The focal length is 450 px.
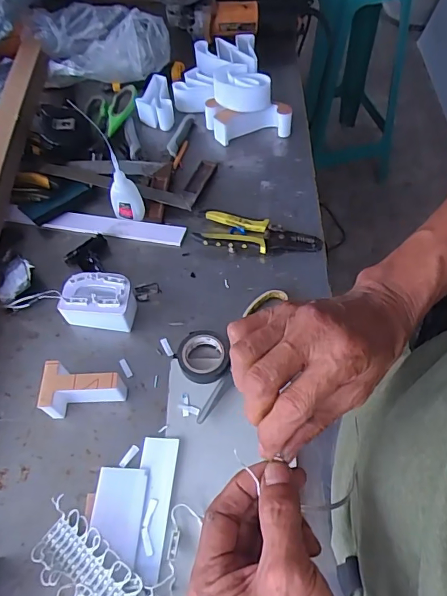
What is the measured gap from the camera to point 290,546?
23.8 cm

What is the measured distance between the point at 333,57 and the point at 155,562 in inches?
60.74

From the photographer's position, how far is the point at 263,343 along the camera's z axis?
0.911ft

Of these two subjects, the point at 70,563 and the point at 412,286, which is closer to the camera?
the point at 412,286

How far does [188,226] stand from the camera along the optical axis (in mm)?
641

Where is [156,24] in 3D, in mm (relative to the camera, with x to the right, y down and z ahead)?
(-113, -465, 760)

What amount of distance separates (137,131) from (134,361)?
0.41 meters

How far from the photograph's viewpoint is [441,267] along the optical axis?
0.32 meters

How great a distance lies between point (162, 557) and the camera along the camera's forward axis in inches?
16.49

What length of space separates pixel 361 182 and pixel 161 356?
138.0 cm

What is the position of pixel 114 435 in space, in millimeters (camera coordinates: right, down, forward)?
(-120, 151, 492)

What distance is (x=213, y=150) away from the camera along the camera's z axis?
74.0cm

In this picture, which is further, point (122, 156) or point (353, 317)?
point (122, 156)

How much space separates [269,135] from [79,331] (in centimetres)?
44.7

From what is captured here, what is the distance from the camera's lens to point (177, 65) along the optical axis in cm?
80.9

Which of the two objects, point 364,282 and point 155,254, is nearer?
point 364,282

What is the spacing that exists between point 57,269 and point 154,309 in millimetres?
159

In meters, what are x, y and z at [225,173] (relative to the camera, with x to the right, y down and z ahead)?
(0.003, -0.194, 0.697)

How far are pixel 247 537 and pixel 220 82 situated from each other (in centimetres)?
63.1

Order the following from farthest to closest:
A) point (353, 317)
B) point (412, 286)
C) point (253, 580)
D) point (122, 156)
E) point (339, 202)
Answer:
point (339, 202) > point (122, 156) > point (412, 286) > point (353, 317) > point (253, 580)

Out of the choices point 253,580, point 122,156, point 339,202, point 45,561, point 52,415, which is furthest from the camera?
point 339,202

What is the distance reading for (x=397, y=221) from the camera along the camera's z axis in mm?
1605

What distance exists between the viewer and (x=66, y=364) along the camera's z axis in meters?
0.54
